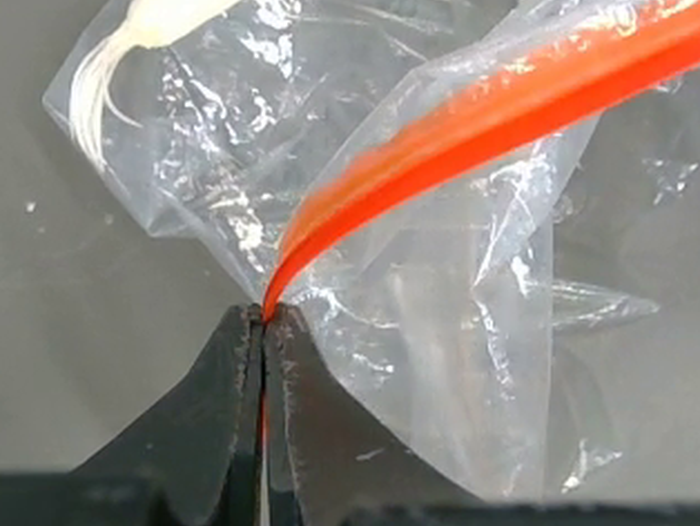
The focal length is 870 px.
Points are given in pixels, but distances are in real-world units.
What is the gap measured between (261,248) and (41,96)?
73 millimetres

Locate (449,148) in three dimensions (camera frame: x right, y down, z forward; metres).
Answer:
(0.014, -0.017, 0.128)

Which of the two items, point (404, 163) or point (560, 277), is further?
point (560, 277)

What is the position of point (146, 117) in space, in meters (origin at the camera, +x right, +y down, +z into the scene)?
(-0.056, -0.040, 0.234)

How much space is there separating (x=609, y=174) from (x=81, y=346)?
0.166 meters

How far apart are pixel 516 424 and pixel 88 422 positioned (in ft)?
0.408

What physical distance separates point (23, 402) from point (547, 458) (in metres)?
0.156

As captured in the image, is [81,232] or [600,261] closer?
[81,232]

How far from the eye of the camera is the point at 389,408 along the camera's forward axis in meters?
0.235

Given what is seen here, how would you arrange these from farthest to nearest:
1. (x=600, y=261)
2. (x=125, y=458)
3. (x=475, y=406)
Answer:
1. (x=600, y=261)
2. (x=475, y=406)
3. (x=125, y=458)

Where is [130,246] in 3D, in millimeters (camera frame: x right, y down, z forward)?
(-60, -4, 232)

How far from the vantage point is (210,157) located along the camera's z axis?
23.8cm

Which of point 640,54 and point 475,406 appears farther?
point 475,406

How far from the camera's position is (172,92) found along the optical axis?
236 millimetres

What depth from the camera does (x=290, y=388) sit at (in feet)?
0.348

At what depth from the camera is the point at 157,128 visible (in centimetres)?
23.5

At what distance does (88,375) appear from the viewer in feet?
0.748

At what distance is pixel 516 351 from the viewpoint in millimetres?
264

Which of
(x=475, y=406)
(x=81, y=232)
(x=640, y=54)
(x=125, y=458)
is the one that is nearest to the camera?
(x=125, y=458)

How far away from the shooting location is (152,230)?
23.3 cm

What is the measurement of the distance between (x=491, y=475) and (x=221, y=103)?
133 mm

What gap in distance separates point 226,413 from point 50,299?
0.144 metres

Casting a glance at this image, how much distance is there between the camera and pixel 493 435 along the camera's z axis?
0.262 meters
